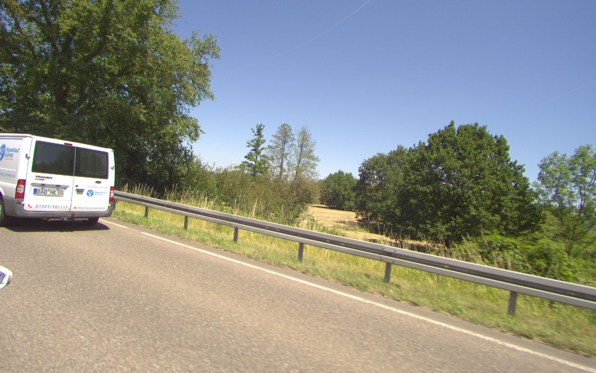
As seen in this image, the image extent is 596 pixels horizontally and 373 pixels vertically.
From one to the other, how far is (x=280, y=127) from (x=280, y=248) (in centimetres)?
5318

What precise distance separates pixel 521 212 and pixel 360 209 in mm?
37761

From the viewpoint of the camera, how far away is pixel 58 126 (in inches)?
706

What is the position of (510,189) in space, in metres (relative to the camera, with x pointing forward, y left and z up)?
(27.46, -18.90, 0.48)

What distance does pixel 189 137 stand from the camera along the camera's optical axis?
855 inches

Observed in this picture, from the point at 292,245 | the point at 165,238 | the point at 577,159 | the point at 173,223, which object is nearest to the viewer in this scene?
the point at 165,238

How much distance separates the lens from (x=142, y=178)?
76.3 feet

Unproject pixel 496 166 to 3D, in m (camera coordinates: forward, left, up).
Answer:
(29.41, -18.96, 2.63)

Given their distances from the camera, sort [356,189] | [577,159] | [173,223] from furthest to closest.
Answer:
[356,189], [577,159], [173,223]

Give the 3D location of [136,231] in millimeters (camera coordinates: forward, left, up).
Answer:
(8029, 4278, -922)

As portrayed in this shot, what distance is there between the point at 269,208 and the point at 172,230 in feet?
52.2

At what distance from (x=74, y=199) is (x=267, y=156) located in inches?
1821

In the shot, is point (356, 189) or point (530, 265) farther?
point (356, 189)

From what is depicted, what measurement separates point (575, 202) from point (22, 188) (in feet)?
115

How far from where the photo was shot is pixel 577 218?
23989 millimetres

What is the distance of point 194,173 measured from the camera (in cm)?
2599

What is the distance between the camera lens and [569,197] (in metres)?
26.0

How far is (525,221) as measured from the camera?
31.0 metres

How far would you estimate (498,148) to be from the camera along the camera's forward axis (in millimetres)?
30178

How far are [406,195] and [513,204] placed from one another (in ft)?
31.9

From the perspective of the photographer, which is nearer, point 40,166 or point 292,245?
point 40,166

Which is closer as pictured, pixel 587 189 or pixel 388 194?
pixel 587 189

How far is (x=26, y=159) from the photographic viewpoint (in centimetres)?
594
